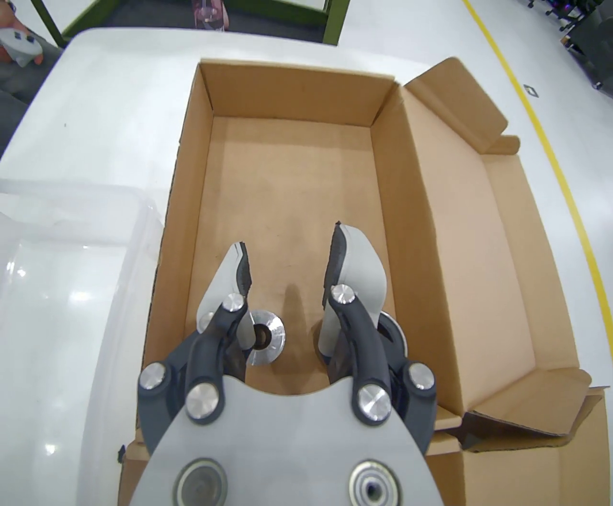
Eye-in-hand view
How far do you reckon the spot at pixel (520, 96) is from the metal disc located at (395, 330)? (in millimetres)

2275

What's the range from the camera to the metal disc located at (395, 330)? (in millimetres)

149

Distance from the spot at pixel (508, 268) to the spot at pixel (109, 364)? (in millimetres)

399

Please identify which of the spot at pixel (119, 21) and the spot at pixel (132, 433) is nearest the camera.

spot at pixel (132, 433)

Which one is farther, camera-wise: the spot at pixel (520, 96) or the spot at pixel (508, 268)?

spot at pixel (520, 96)

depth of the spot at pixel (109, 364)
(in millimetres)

112

